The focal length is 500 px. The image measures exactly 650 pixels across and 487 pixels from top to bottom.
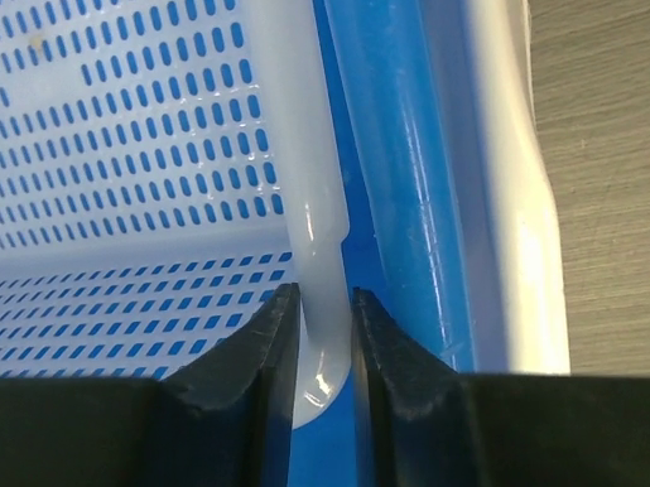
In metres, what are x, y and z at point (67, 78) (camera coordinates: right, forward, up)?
(-0.119, 0.227, 0.076)

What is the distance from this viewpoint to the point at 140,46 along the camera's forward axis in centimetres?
21.0

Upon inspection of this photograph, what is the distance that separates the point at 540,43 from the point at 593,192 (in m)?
0.076

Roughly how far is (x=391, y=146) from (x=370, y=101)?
0.037 feet

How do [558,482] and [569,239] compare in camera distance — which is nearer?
[558,482]

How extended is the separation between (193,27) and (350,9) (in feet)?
0.395

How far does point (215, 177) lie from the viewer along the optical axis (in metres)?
0.227

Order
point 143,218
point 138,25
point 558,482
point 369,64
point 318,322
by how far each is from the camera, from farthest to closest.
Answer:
point 143,218 > point 138,25 > point 318,322 > point 369,64 > point 558,482

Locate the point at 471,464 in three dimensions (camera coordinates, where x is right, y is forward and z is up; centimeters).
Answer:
(1.3, 4.2, -1.9)

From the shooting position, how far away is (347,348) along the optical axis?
0.137m

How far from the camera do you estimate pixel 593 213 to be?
0.244 meters

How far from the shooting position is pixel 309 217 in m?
0.129

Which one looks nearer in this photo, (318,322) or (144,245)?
(318,322)

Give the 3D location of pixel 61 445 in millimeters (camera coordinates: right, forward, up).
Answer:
(-17, 32, -13)

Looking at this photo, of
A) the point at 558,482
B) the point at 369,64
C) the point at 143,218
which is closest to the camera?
the point at 558,482

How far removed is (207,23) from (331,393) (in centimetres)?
15.4

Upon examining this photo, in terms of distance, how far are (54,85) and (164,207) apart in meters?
0.076

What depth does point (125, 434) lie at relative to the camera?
0.125 ft

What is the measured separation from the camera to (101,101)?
22.8cm

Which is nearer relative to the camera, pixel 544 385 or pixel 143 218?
pixel 544 385

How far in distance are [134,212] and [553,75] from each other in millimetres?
213

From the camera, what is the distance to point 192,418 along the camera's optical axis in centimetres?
4.6

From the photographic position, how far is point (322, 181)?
0.128 metres
